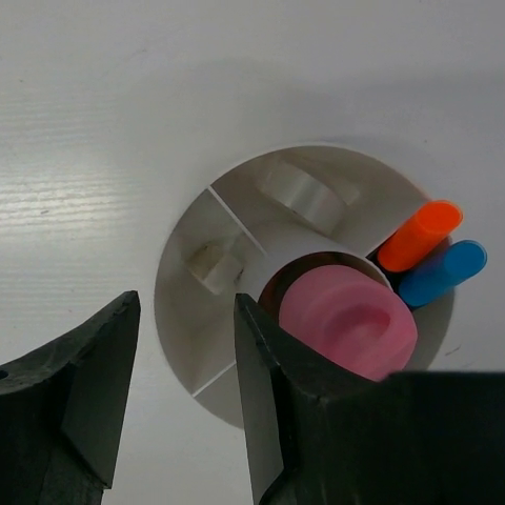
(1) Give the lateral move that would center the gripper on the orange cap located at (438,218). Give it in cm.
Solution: 10.9 centimetres to the right
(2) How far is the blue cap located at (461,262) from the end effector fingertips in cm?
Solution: 12.2 centimetres
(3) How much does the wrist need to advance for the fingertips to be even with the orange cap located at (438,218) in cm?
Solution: 4.5 centimetres
